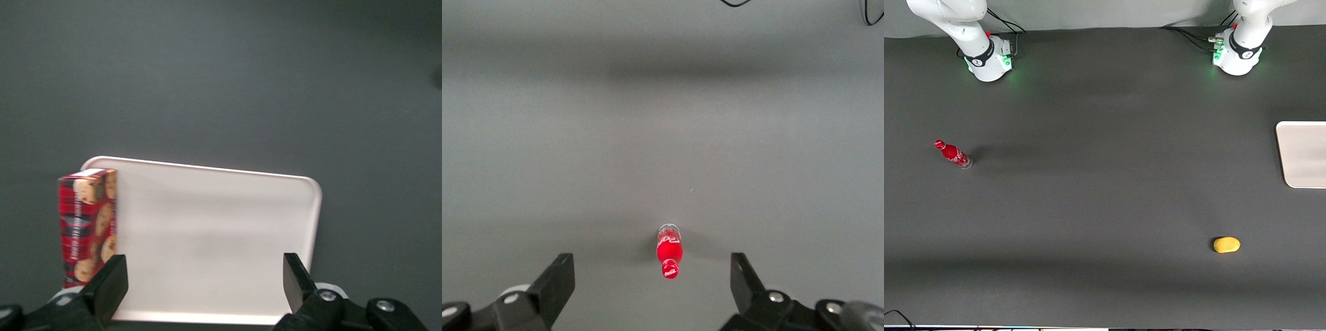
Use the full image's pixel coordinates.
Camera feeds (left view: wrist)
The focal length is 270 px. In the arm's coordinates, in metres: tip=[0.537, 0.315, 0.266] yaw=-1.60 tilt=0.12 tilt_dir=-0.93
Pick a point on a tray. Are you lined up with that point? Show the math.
Tray: at (213, 227)
Where the gripper would land: (199, 188)
Gap right in the picture ≈ 0.022 m
Gap up in the picture ≈ -0.062 m
Picture right, in the arm's axes = (cos(yaw), sin(yaw)) = (cos(-1.60), sin(-1.60)) = (-0.029, -1.000)
Picture up, in the arm's axes = (-sin(yaw), cos(yaw)) = (1.000, -0.029)
Move = gap right × picture right + gap up × picture up = 0.022 × (-0.029, -1.000) + (-0.062) × (1.000, -0.029) = (-0.063, -0.020) m
Goal = tip + move = (0.537, 0.315) + (-0.063, -0.020) = (0.474, 0.295) m
Distance to move = √((-0.063)² + (-0.020)²) = 0.066 m
Lined up (within 0.02 m)? 0.066 ≥ 0.02, so no
